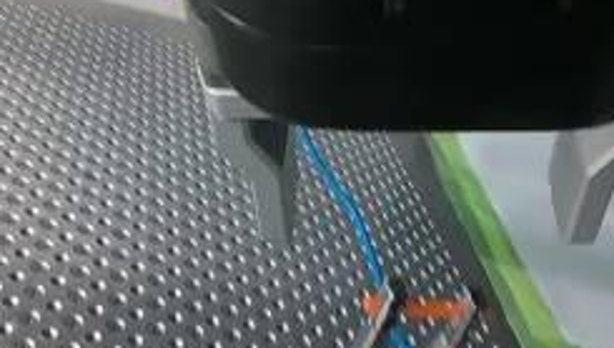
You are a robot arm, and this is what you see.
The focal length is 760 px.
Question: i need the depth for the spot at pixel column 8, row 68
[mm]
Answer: Somewhere near 603 mm.

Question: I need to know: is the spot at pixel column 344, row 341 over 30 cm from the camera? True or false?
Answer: true

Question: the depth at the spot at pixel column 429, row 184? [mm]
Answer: 650 mm.

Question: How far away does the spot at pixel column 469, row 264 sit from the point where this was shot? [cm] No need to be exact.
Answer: Roughly 55 cm.

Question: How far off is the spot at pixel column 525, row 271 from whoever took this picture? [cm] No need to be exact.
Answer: It's about 57 cm away.

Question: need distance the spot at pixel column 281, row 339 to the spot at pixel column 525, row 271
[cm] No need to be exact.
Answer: The distance is about 23 cm.

